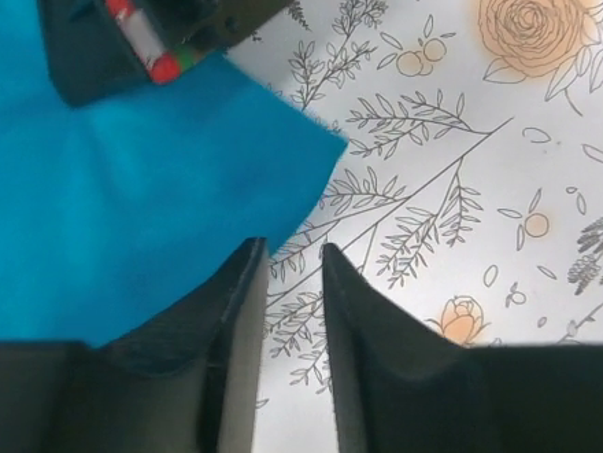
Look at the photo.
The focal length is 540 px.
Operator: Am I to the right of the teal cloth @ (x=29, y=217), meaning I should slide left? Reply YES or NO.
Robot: YES
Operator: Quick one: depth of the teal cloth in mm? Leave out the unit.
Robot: 171
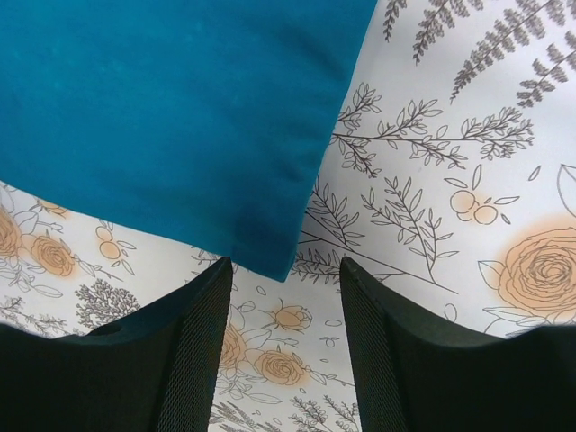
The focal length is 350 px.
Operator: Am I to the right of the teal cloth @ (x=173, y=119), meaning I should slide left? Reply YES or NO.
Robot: YES
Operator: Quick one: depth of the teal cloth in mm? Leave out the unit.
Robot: 146
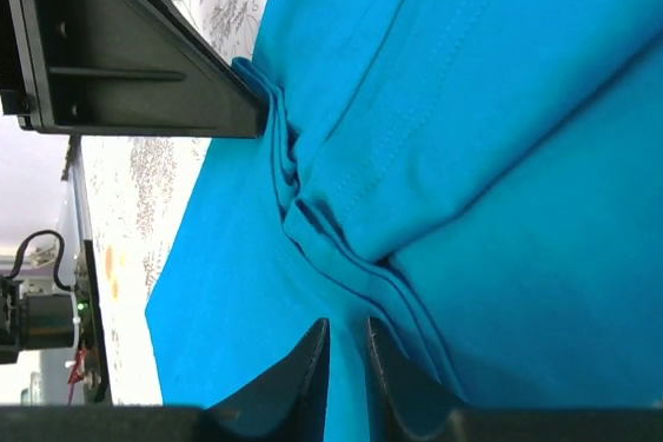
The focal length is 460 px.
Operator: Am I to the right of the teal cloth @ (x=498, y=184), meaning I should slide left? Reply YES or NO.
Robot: NO
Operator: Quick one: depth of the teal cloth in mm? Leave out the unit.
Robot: 117
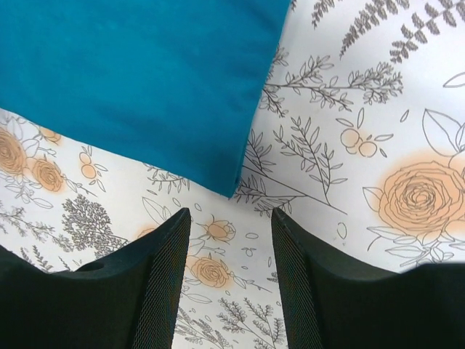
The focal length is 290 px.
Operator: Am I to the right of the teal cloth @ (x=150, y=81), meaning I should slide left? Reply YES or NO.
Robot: YES
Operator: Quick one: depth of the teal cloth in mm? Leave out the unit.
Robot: 159
